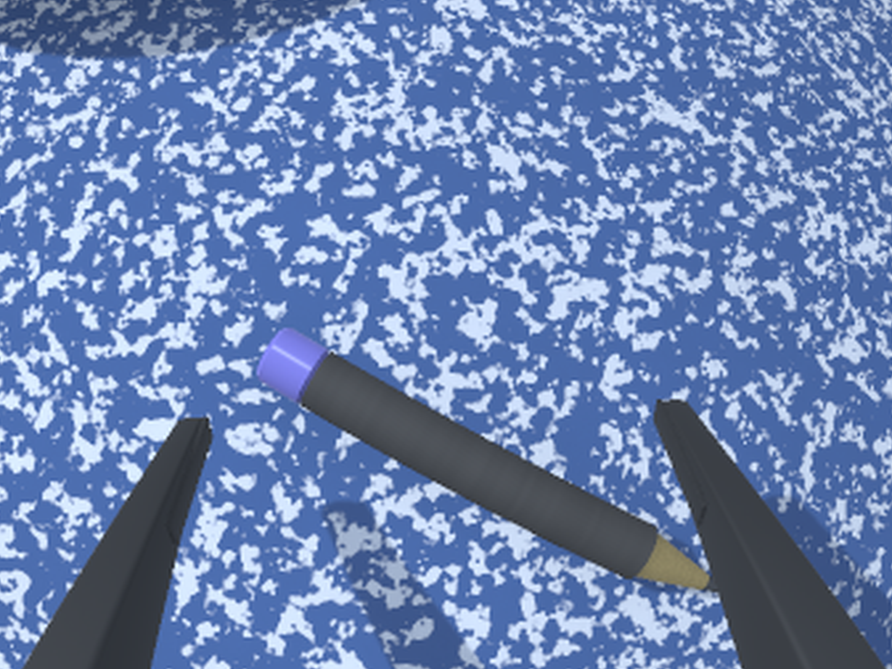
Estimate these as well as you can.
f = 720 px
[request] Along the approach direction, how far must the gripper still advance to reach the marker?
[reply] 0.7 centimetres
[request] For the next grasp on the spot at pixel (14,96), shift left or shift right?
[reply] Left
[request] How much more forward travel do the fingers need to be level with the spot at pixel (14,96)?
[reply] 8.1 centimetres
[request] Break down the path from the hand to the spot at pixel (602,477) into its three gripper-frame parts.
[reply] Right 4.0 centimetres, then down 3.2 centimetres, then forward 1.6 centimetres
